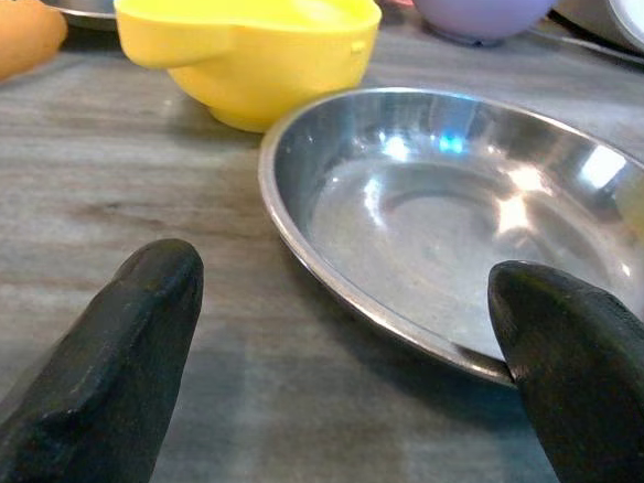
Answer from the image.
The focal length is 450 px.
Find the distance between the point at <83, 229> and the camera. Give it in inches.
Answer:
5.9 in.
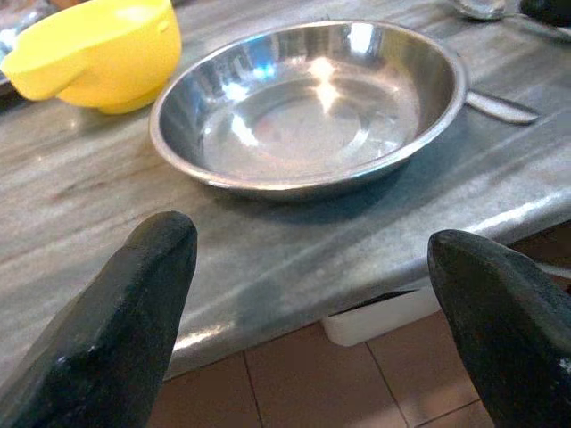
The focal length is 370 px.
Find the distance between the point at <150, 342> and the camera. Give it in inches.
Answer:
2.7 in.
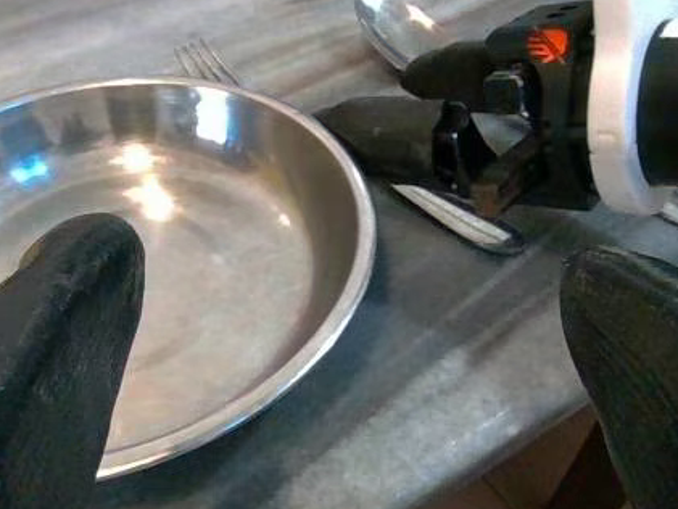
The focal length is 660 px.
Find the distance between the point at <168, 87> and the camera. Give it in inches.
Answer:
9.4 in.
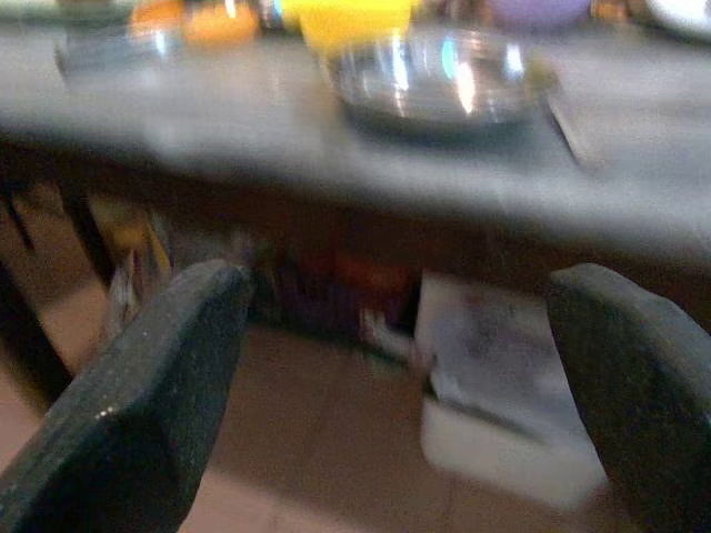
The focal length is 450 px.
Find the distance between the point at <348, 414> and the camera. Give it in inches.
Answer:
36.8 in.
